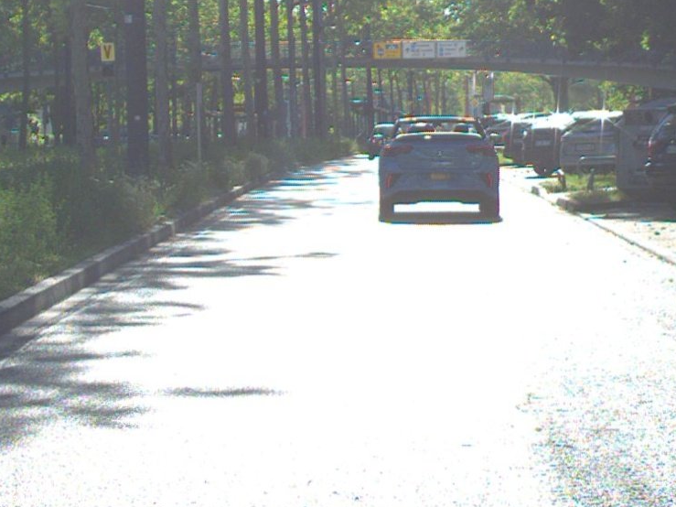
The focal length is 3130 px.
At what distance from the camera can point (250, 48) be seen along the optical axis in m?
78.8

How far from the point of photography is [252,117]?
259ft

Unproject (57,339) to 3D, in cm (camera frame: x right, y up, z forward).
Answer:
(-188, -57, 2111)

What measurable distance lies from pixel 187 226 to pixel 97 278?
10.3 m

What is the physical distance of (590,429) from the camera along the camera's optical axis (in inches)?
591

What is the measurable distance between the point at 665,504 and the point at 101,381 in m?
6.05

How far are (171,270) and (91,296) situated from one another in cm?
468

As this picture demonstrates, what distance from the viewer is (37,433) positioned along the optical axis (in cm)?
1485

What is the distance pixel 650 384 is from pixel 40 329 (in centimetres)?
613

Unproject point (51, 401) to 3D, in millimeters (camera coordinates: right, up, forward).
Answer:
(-1502, -769, 16496)

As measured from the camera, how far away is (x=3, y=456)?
14.1 meters

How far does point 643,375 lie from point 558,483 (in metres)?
5.12

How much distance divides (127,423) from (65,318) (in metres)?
7.96

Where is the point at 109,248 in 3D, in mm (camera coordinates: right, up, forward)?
(-2228, 48, 30600)

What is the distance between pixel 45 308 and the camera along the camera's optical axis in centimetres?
2287

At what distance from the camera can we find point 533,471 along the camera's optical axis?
13259mm

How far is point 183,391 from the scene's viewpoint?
1709 cm

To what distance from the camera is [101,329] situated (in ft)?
72.0
